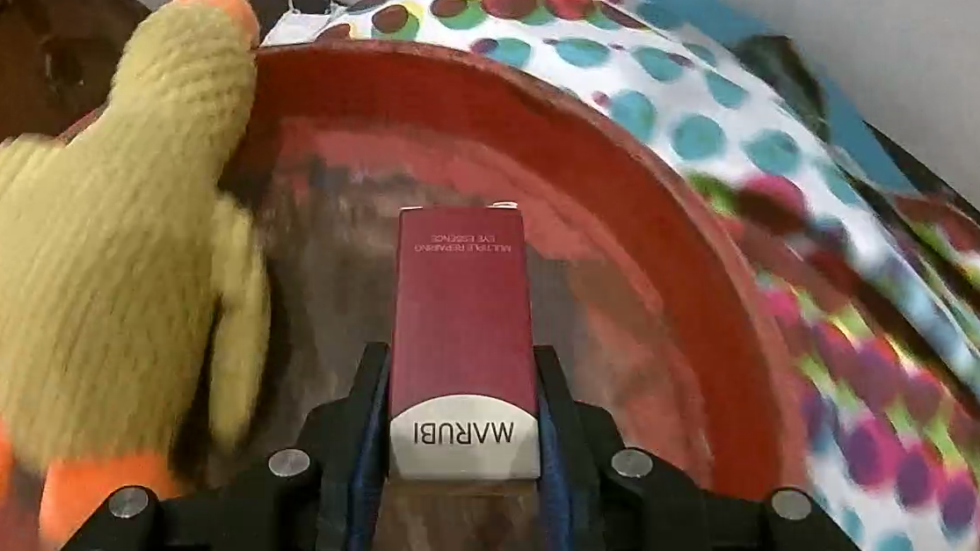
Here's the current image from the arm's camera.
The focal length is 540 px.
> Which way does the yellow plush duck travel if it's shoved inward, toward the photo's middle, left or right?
right
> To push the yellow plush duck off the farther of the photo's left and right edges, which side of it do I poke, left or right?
left
